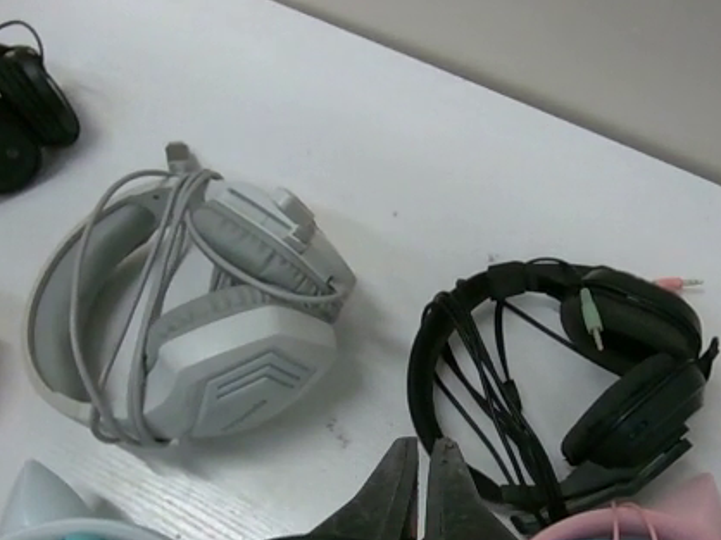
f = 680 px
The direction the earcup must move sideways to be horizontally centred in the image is right.
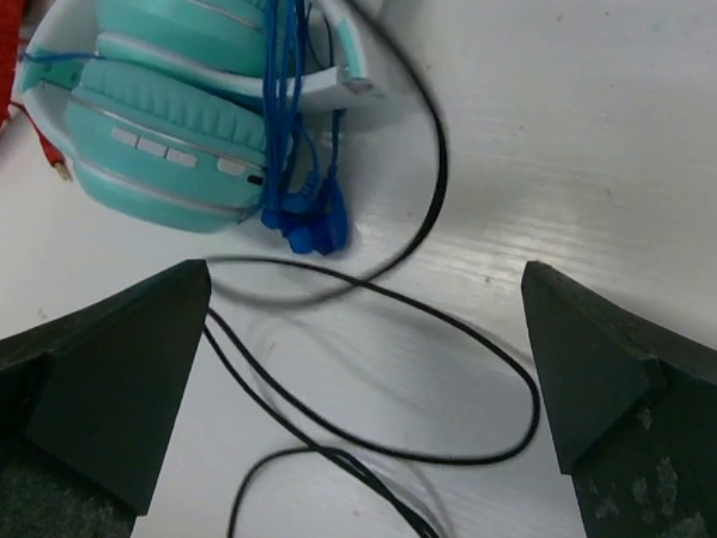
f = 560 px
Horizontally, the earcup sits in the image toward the left.
